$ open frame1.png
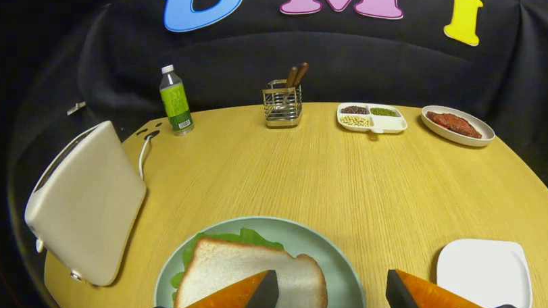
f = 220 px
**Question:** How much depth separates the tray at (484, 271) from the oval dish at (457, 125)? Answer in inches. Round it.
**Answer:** 10

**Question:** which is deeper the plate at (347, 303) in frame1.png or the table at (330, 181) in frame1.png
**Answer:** table

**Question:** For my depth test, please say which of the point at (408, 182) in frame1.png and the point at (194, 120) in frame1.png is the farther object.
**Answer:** point at (194, 120) in frame1.png

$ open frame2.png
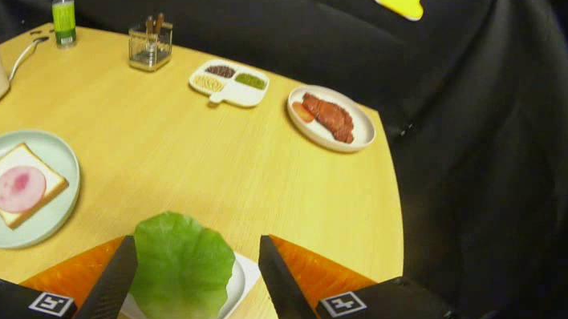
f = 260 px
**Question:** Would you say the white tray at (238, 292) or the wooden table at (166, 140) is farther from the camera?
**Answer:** wooden table

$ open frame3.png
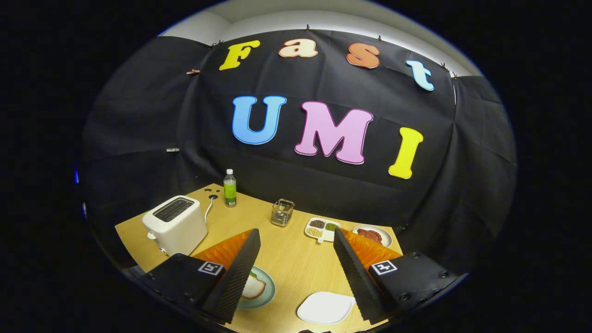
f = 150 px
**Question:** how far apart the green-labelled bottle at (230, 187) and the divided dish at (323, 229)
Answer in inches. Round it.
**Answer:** 19

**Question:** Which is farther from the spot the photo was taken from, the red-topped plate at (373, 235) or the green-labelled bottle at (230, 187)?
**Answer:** green-labelled bottle

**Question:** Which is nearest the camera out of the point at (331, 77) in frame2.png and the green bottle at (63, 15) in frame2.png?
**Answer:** green bottle at (63, 15) in frame2.png

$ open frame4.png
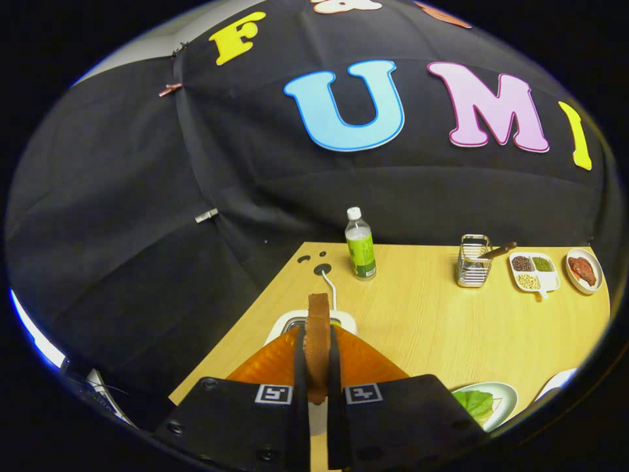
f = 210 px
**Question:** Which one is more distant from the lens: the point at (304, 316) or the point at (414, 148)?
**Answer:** point at (414, 148)

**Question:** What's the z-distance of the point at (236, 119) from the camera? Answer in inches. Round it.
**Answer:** 24

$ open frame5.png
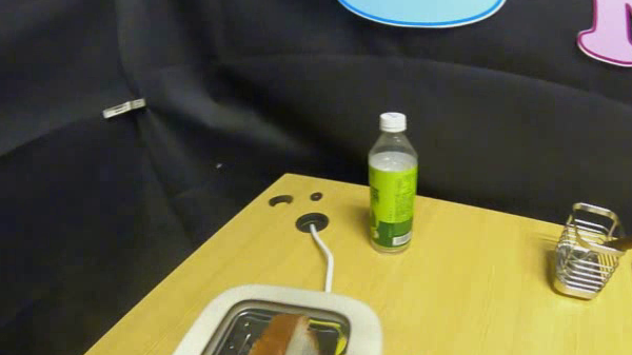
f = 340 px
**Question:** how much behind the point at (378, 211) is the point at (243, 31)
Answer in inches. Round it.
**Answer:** 6

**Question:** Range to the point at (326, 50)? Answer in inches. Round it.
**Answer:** 22

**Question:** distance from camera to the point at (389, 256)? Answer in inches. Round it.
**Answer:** 18

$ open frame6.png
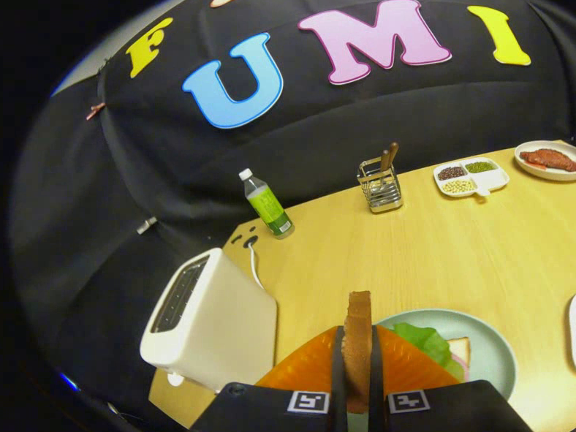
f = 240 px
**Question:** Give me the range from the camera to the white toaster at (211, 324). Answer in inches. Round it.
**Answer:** 9

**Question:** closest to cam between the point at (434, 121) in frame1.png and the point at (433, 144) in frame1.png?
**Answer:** point at (433, 144) in frame1.png

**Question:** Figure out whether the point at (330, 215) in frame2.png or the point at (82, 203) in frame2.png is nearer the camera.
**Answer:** point at (82, 203) in frame2.png

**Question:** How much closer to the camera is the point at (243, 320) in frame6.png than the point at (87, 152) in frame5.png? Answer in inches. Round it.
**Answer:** 13

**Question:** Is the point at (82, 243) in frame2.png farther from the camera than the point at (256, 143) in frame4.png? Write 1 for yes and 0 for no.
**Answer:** 0

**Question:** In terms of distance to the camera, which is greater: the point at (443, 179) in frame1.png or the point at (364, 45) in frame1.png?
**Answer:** point at (364, 45) in frame1.png

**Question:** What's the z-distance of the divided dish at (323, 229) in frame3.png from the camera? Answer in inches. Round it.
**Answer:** 24

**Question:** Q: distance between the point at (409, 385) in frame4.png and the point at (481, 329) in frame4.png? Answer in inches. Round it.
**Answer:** 15

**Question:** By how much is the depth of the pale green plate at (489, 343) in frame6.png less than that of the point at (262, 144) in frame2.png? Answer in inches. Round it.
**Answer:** 11

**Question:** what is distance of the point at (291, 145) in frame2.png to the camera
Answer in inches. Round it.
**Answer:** 18

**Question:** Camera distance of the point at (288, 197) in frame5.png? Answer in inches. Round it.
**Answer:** 25

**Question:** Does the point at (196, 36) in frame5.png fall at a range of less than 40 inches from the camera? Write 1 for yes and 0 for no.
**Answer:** 1

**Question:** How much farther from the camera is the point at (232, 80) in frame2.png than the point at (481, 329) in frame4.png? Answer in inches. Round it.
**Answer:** 10

